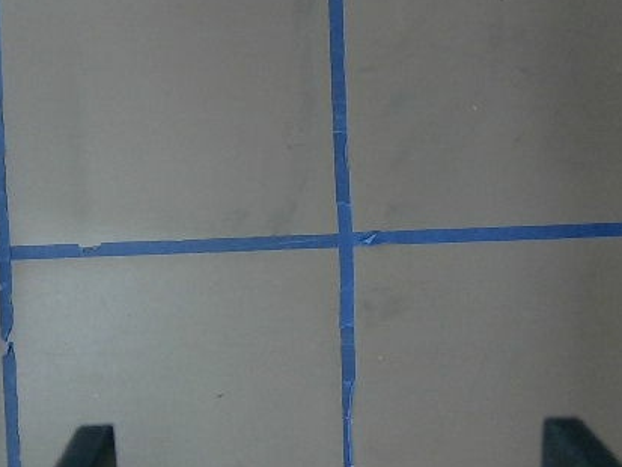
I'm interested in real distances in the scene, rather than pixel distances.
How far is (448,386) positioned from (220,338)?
0.17 m

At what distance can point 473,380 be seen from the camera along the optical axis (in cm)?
51.3

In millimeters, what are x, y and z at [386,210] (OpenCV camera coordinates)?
(53, -17, 496)

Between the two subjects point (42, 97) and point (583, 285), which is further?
point (583, 285)

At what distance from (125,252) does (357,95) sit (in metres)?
0.20

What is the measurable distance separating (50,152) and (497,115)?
1.034 feet

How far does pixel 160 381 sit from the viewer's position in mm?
503

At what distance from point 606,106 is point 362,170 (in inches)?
6.92

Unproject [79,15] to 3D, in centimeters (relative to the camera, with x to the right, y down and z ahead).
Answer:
(-16.2, -15.2, 47.1)

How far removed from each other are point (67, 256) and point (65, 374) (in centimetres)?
8.5

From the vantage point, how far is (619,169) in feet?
1.64

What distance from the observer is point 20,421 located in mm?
501

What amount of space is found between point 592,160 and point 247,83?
0.812ft

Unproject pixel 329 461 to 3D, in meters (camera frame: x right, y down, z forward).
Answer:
(0.012, 0.163, 0.515)

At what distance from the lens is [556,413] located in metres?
0.52

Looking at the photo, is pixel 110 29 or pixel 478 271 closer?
pixel 110 29

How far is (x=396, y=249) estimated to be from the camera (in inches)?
19.68

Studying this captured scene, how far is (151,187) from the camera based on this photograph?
487 millimetres

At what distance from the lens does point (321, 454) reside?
51.4 centimetres

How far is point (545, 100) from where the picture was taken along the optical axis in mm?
493
